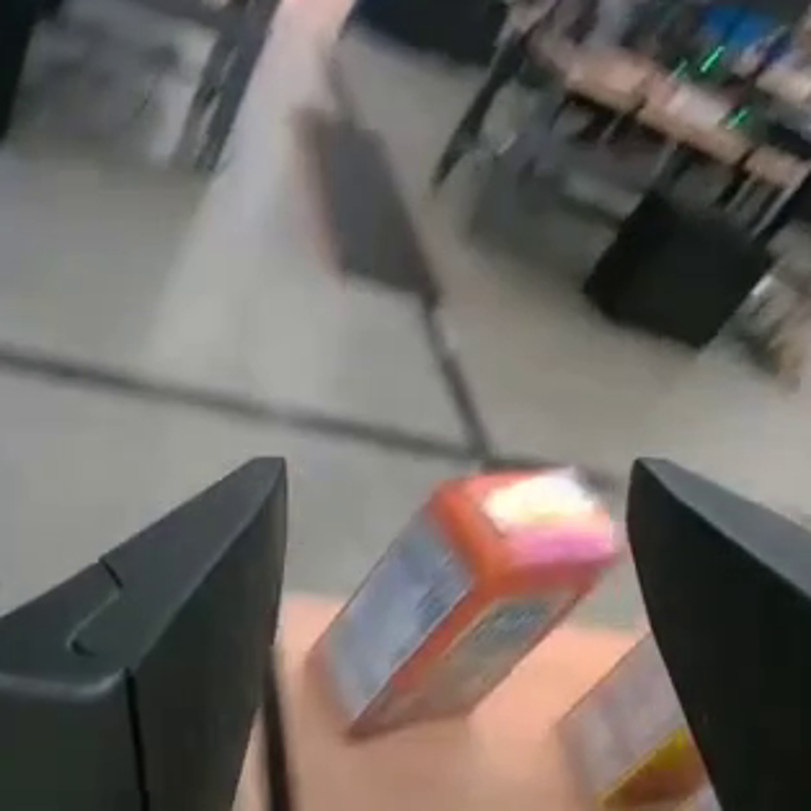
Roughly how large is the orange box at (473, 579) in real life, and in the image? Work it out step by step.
Real size ≈ 13.6 cm
Edge pixels: (341, 712), (575, 478)
Apparent size = √((575 - 341)² + (712 - 478)²) = 331 px
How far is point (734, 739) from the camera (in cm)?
8.0
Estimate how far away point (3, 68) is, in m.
2.487
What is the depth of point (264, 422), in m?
2.120
